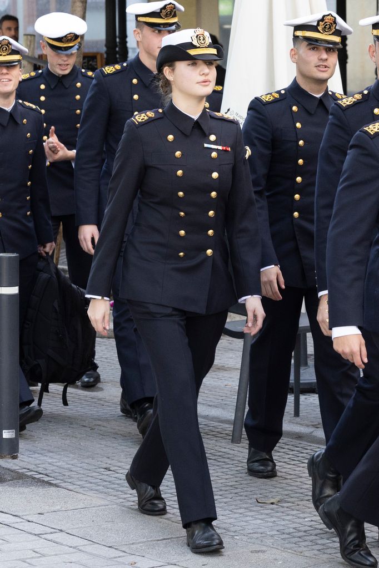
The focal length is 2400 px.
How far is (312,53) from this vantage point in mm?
10422

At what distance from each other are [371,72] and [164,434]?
13382mm

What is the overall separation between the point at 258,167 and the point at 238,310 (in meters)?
1.80

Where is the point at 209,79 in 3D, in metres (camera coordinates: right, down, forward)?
(0.07, -0.77, 8.97)

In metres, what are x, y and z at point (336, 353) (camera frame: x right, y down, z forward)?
(0.62, 0.29, 10.13)

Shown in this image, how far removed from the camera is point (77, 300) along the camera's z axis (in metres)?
13.1

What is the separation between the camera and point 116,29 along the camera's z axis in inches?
1022

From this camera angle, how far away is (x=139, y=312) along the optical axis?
9018 mm

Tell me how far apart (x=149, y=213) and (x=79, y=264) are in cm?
586

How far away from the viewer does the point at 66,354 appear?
13.0 meters

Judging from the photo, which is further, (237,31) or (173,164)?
(237,31)

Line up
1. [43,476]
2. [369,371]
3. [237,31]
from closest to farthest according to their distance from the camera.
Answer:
[369,371]
[43,476]
[237,31]

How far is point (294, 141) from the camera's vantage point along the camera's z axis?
10.5 meters

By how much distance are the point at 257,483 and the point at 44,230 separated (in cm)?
305

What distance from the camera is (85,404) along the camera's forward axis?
14045 millimetres

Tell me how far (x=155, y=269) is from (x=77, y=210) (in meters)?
3.85

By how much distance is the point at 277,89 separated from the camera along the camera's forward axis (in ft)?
45.0

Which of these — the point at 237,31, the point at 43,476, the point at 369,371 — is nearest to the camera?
the point at 369,371

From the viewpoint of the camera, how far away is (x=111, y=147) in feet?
41.3

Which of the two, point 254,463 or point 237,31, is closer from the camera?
point 254,463

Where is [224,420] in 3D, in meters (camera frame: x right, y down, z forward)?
(0.19, 0.75, 13.18)

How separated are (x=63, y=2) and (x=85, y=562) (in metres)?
18.7

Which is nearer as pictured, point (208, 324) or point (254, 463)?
point (208, 324)
